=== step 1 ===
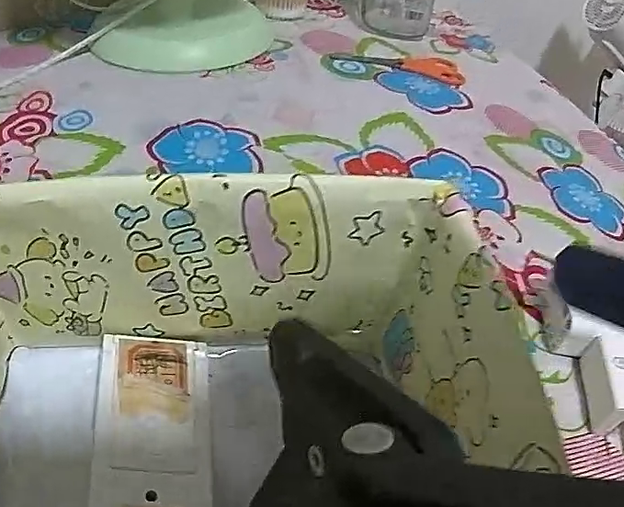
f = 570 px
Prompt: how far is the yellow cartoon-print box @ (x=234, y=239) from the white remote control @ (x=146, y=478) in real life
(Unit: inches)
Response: 3.6in

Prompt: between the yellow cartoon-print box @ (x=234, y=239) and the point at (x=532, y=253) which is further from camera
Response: the point at (x=532, y=253)

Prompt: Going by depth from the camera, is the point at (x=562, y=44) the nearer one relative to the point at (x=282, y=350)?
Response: nope

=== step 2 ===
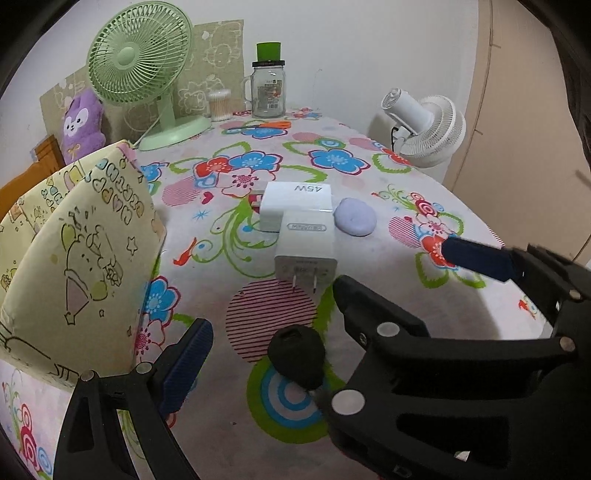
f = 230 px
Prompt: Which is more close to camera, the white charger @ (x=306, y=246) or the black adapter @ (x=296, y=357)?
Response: the black adapter

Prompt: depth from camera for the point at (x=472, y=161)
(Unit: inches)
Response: 31.8in

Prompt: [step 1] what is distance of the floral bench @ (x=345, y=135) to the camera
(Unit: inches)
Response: 15.9in

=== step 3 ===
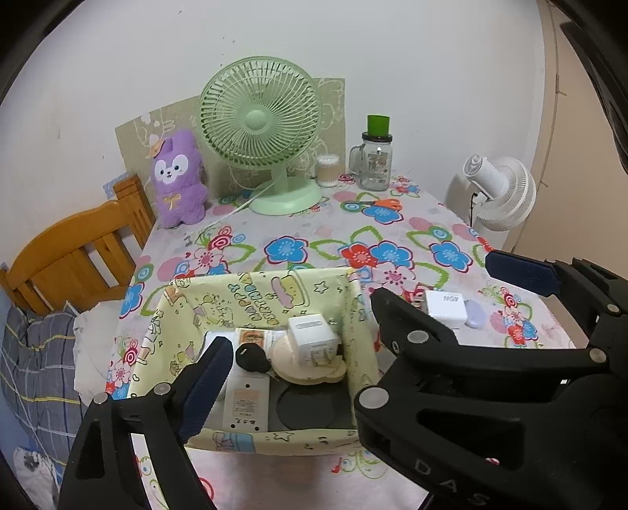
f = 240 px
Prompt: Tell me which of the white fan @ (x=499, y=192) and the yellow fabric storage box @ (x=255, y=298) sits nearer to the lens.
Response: the yellow fabric storage box

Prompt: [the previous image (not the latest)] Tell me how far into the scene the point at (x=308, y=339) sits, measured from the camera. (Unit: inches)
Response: 4.9in

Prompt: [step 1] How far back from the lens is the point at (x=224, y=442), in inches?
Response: 8.0in

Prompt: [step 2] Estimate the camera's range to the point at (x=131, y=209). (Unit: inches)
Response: 4.8in

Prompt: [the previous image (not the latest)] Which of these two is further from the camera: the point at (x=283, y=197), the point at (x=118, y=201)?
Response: the point at (x=283, y=197)

